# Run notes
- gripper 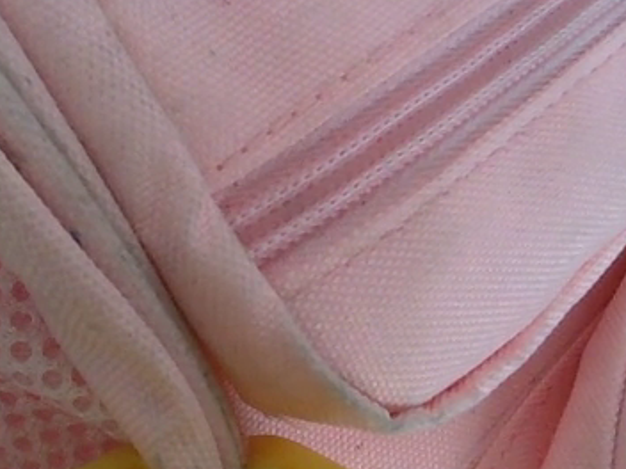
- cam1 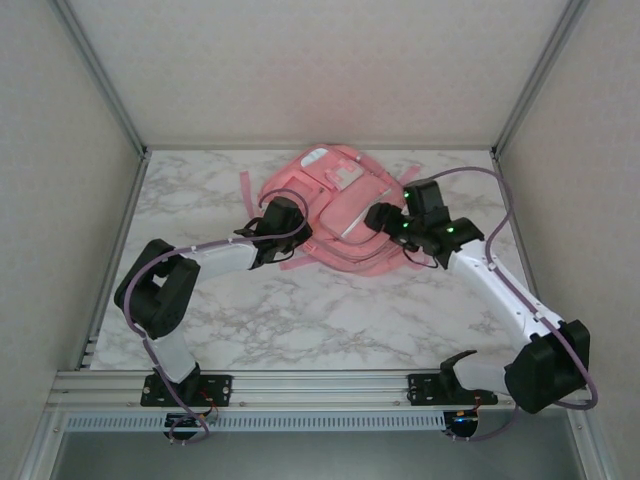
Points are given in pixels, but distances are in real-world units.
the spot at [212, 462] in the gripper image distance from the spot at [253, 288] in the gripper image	1.9 centimetres
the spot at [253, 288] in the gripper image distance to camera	7.3 centimetres
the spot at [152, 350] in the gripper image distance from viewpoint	6.5 centimetres
